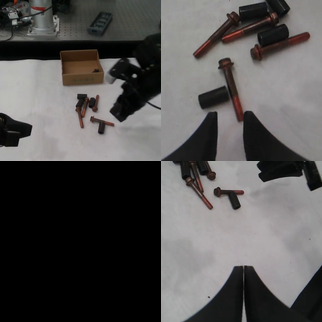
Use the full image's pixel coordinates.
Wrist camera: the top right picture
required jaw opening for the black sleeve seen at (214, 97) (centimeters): 1.8
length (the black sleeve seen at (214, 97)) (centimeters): 3.5
